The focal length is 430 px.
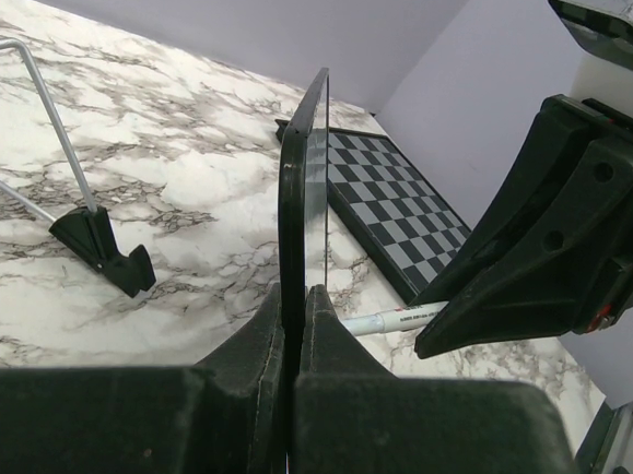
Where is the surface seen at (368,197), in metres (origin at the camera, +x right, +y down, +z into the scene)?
(0.073, -0.055, 0.597)

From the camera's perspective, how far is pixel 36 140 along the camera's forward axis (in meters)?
0.346

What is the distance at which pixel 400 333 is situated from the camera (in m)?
0.461

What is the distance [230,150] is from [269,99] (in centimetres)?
20.4

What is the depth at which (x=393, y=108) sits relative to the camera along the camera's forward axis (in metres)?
0.970

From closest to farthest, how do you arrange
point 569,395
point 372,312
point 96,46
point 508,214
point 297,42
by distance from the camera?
point 508,214 < point 372,312 < point 96,46 < point 569,395 < point 297,42

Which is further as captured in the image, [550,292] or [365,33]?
[365,33]

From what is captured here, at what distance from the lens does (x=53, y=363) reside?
0.798ft

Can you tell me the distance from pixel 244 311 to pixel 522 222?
231 millimetres

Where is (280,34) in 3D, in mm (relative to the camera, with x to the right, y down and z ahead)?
(-59, -329, 696)

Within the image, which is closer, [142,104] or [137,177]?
[137,177]

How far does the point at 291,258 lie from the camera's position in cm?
10.0

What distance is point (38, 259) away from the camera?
28.0 cm

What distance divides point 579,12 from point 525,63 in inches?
28.40

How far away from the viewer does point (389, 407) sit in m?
0.031

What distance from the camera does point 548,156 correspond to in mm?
183

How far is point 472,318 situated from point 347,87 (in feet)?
2.469

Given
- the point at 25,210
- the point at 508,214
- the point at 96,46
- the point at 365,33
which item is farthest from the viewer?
the point at 365,33

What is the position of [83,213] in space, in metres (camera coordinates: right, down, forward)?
(-0.149, -0.015, 0.274)

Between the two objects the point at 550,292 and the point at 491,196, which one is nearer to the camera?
the point at 550,292

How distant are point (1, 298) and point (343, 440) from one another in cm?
29.1

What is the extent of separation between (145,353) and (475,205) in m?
0.718

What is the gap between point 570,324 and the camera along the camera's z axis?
8.26 inches
